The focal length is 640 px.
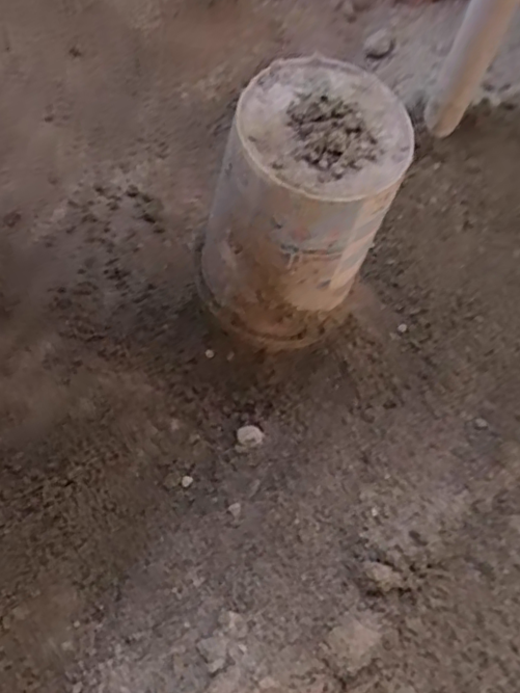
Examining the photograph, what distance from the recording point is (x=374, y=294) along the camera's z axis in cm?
57.7

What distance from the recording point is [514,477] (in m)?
0.505

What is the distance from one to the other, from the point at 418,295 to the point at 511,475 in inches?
6.63

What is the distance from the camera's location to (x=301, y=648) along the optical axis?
1.280ft

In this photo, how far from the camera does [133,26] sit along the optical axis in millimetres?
695

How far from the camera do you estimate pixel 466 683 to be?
42.0cm

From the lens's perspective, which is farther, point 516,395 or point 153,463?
point 516,395

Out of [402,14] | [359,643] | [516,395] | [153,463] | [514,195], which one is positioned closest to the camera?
[359,643]

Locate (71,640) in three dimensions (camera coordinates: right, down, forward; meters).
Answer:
(-0.130, 0.202, 0.423)

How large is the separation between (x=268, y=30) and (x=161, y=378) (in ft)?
1.339

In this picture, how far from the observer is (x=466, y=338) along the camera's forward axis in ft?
1.857

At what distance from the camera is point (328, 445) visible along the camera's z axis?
1.607ft

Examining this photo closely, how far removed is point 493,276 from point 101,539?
415 millimetres

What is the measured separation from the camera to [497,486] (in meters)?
0.495

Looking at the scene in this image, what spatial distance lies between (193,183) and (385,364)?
0.248 meters

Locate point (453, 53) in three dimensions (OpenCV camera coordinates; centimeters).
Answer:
(15.8, -24.0, 55.3)

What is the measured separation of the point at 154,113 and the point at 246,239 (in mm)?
332

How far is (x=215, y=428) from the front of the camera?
513mm

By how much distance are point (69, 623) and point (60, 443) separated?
138mm

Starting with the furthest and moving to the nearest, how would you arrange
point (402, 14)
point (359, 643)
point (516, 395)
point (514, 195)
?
1. point (402, 14)
2. point (514, 195)
3. point (516, 395)
4. point (359, 643)

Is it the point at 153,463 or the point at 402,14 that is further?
the point at 402,14

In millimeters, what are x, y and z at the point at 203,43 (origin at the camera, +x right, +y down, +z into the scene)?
(-60, -318, 696)

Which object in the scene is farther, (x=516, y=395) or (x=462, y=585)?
(x=516, y=395)
